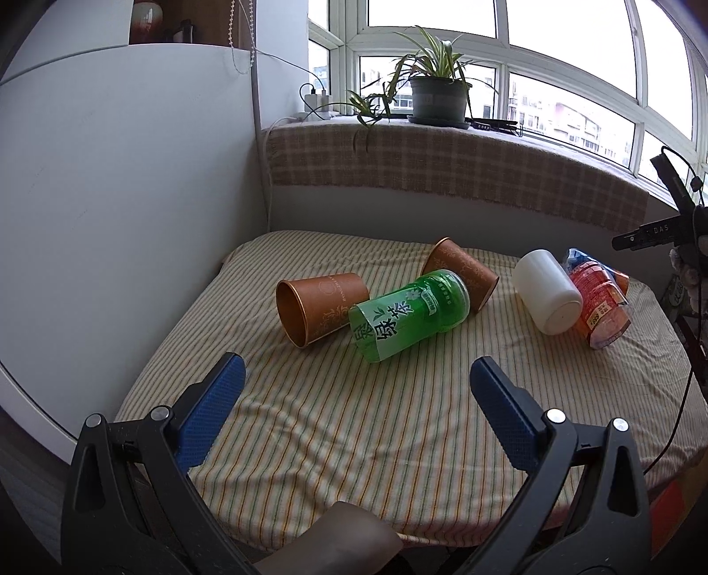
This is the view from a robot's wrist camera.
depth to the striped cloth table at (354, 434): 0.202 m
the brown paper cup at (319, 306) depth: 0.252 m
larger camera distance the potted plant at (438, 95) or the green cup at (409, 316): the potted plant
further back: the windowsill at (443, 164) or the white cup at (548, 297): the windowsill
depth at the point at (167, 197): 0.326 m
